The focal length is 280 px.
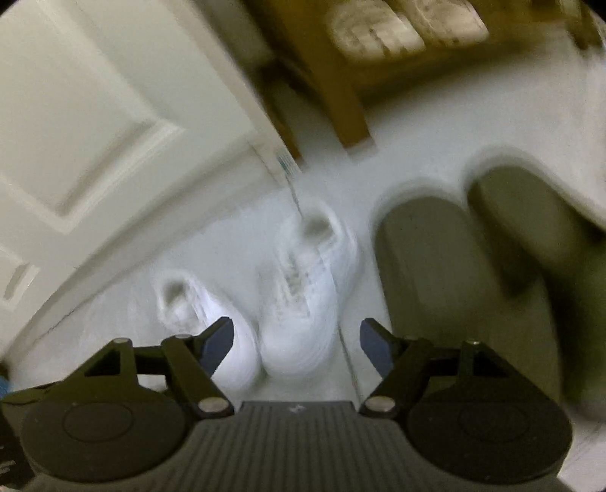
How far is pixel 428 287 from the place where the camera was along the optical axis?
0.18 m

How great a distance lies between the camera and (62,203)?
30.6 cm

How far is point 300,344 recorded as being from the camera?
0.23 meters

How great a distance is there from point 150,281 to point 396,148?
0.40m

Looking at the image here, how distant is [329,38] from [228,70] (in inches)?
4.51

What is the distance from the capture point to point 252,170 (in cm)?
37.7

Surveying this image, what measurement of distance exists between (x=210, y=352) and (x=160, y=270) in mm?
348

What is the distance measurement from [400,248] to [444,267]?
0.04 meters

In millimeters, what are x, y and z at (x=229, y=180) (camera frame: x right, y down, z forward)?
(-94, -105, 380)

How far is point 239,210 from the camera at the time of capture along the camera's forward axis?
0.38 metres

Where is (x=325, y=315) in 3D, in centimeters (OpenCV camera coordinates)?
(2.4, 5.2, 24.1)

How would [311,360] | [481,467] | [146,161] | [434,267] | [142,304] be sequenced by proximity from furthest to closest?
[142,304]
[146,161]
[311,360]
[434,267]
[481,467]

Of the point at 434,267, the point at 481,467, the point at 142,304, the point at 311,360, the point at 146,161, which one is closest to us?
the point at 481,467

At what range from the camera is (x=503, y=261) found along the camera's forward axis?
0.550ft

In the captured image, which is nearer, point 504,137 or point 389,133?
point 504,137

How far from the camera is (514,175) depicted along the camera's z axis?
0.20 metres

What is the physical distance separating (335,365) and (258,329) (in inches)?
3.39

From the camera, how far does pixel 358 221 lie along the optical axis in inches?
11.27

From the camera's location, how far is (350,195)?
0.31m

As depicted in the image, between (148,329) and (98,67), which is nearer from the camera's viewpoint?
(98,67)

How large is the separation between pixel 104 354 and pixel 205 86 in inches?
11.35

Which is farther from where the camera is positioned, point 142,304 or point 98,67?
point 142,304

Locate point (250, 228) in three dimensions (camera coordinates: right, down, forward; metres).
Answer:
(-0.059, -0.035, 0.355)
